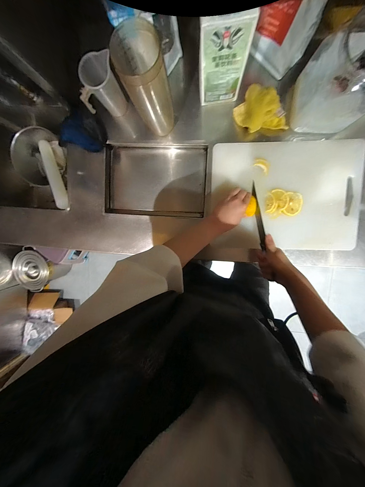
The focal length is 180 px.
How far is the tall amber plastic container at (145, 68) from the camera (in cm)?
40.4
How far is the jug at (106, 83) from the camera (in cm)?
46.8
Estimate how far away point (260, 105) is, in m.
0.418
